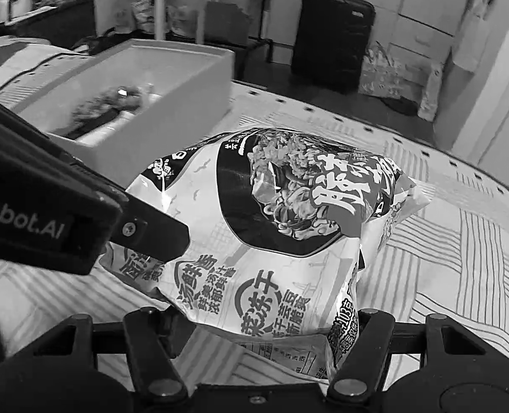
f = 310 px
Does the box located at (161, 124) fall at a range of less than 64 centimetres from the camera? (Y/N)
Y
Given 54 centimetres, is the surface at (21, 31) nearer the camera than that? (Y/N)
N
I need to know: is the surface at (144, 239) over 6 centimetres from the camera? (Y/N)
Y
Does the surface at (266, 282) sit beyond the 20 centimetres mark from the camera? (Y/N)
N
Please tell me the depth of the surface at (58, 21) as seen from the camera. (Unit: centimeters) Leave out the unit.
98.5
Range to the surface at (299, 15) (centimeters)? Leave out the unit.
133.8
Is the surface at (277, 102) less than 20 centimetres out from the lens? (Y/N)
N
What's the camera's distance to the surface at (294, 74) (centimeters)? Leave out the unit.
157.2
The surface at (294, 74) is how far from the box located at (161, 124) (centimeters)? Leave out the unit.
141.0
